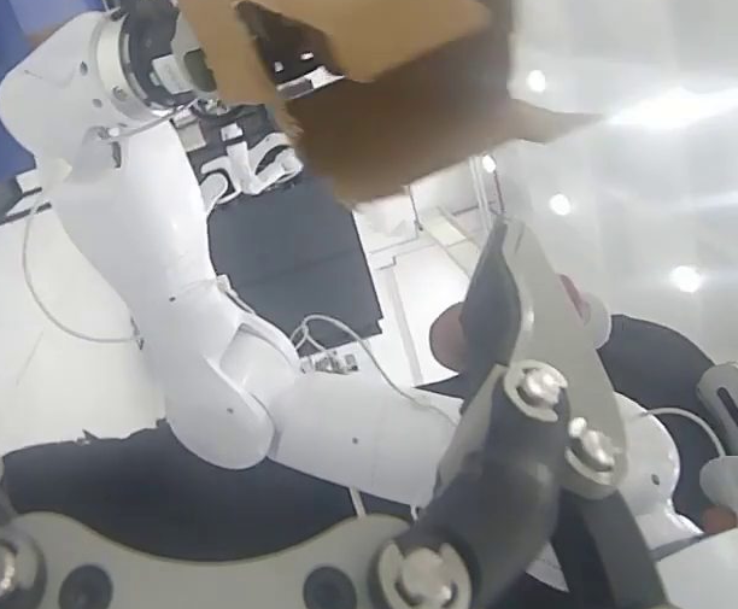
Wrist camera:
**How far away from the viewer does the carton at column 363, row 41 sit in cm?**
16cm

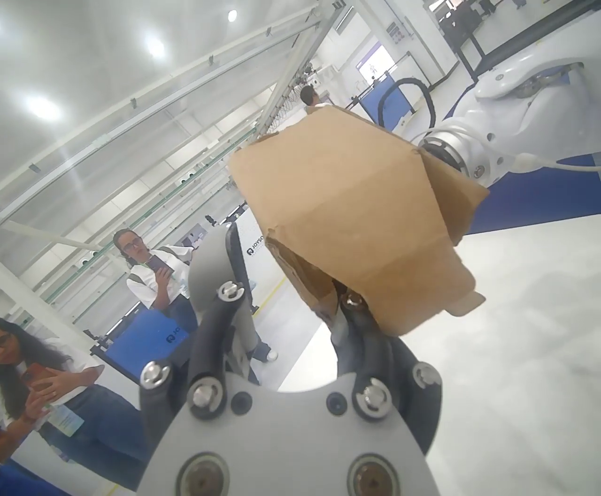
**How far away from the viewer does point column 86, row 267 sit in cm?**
442cm

